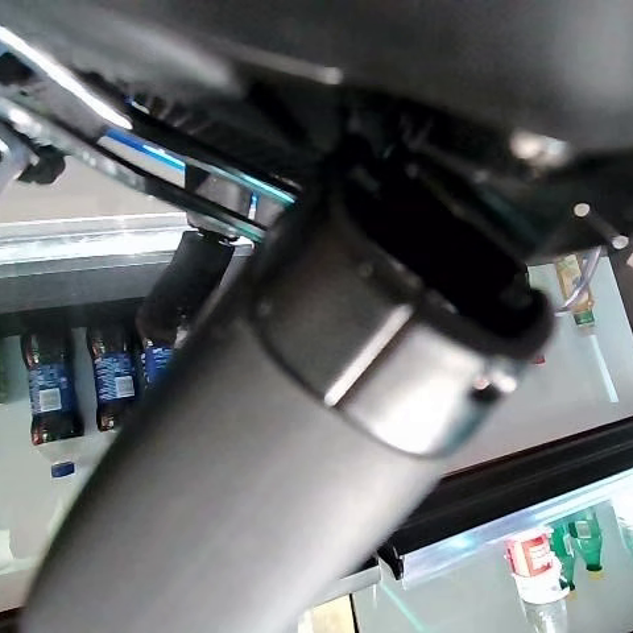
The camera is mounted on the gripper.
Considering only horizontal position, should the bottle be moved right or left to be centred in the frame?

right

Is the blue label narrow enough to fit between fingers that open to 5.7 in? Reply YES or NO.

YES

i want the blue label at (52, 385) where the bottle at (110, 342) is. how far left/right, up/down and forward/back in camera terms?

right: 2.6 in; up: 2.5 in; forward: 1.2 in

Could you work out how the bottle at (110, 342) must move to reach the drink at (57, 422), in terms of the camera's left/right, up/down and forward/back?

left: 2.1 in; down: 4.6 in; back: 1.5 in

